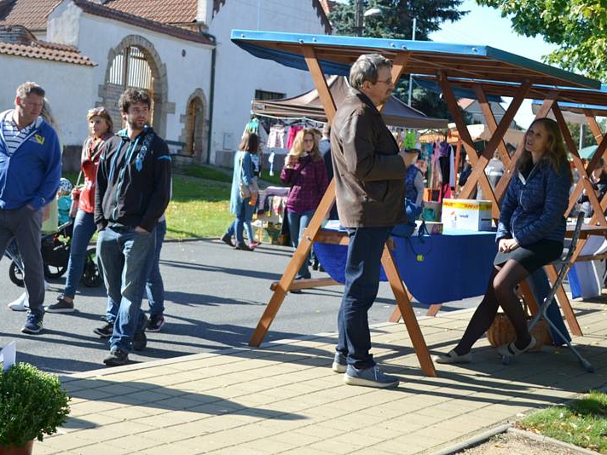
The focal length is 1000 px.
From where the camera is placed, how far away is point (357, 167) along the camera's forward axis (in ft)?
21.2

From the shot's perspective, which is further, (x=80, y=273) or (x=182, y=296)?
(x=182, y=296)

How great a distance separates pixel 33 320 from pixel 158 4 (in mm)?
33381

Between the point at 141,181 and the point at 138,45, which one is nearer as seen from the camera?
the point at 141,181

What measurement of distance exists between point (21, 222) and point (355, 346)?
9.90 ft

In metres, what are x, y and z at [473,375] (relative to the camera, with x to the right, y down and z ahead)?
(1.25, 1.09, 7.41)

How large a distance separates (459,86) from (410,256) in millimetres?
2857

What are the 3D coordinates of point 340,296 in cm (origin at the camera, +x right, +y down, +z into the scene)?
(44, 81, 1189)

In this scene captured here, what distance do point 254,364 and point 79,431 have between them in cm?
225

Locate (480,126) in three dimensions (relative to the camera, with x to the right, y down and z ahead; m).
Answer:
(4.12, -2.36, 23.43)

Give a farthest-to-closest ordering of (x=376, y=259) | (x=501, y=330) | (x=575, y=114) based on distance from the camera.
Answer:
(x=575, y=114) → (x=501, y=330) → (x=376, y=259)

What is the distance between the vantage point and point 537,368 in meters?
7.84

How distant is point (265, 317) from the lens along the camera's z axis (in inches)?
310

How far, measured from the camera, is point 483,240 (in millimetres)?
8720

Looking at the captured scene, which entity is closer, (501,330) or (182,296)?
(501,330)

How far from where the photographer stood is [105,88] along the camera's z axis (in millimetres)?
32306

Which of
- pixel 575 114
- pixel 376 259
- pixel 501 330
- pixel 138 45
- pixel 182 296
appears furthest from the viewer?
pixel 138 45

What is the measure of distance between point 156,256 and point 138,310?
1.19 metres

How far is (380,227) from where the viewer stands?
6.63 meters

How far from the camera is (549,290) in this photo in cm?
861

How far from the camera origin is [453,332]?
9258mm

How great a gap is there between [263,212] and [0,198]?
1037 centimetres

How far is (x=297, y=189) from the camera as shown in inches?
500
